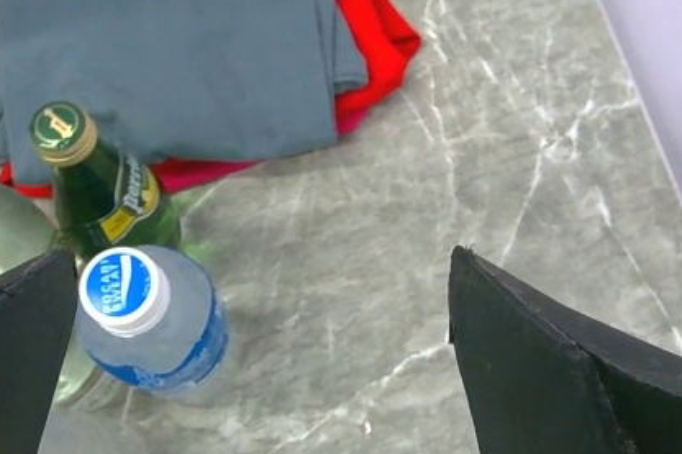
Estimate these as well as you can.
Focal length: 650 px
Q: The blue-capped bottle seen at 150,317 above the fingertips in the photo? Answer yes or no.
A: no
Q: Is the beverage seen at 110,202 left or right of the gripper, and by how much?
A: left by 3.3 inches
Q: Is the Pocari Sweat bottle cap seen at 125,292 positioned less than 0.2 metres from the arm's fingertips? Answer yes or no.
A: yes
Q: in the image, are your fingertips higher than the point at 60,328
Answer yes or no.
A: yes
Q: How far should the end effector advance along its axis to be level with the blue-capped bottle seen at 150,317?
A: about 1.4 inches
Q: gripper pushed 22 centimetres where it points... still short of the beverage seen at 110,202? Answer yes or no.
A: no
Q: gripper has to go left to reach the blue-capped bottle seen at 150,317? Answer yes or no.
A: yes
